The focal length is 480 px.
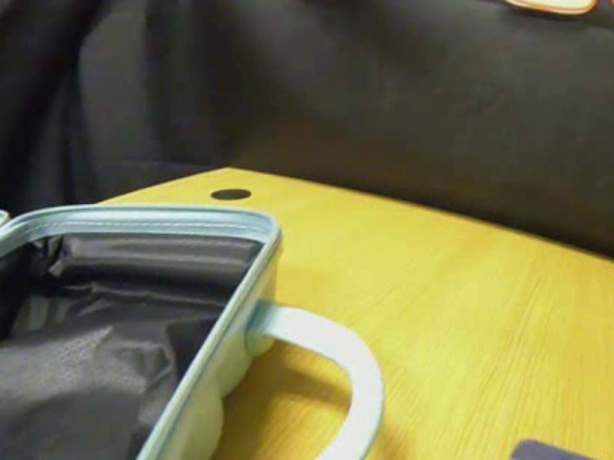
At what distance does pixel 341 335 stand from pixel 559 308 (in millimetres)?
252

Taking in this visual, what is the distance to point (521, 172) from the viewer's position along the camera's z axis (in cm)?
54.7

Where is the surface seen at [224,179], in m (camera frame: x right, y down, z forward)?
(-0.137, -0.094, 0.756)

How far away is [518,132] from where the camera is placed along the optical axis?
0.533 m

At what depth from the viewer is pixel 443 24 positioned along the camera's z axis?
54.3cm

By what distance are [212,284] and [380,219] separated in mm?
308

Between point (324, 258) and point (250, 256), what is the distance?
150 millimetres

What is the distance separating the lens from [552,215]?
53.9cm

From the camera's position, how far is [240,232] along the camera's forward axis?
1.051 feet

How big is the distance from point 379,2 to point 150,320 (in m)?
0.522

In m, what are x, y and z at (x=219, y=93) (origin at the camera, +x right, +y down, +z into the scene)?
(-0.171, -0.264, 0.787)

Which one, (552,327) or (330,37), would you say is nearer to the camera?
(552,327)

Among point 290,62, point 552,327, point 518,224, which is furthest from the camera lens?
point 290,62

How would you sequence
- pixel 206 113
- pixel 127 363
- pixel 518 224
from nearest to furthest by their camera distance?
1. pixel 127 363
2. pixel 518 224
3. pixel 206 113

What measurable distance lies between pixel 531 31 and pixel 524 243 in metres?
0.306

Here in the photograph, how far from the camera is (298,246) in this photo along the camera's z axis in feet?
1.564

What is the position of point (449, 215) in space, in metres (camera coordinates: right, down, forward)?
(0.189, -0.024, 0.621)

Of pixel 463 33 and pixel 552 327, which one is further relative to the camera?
pixel 463 33

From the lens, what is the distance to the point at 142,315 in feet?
1.004

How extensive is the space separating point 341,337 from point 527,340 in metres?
0.176

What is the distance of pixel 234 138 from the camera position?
80.0 cm

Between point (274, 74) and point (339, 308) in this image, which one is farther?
point (274, 74)

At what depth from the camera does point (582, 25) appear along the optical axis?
451 mm
